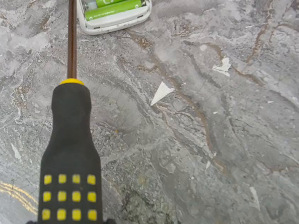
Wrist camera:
**Question:** Estimate depth: the surface at <132, 13>. Answer in m.
**Answer:** 0.179 meters.

**Question:** Compute the depth of the surface at <255, 105> in camera coordinates. Answer in m.
**Answer:** 0.199 meters.

**Question:** is the surface at <269, 112> nearer to camera compared to the surface at <4, 99>
**Answer:** No.

**Question:** Depth reading at the surface at <115, 129>? Answer in m.
**Answer:** 0.171 meters.

**Question:** Tell me the distance from the camera to the surface at <99, 125>. Answer in m.
**Answer:** 0.168 meters.

**Question:** what depth is the surface at <240, 154> at
Answer in m.
**Answer:** 0.189 meters.

**Question:** Between the surface at <4, 99> and the surface at <255, 105>, how far is it? Answer in m.
**Answer:** 0.178 meters.

**Question:** Distance of the surface at <269, 112> relative to the surface at <240, 154>? Answer in m.
**Answer:** 0.036 meters.

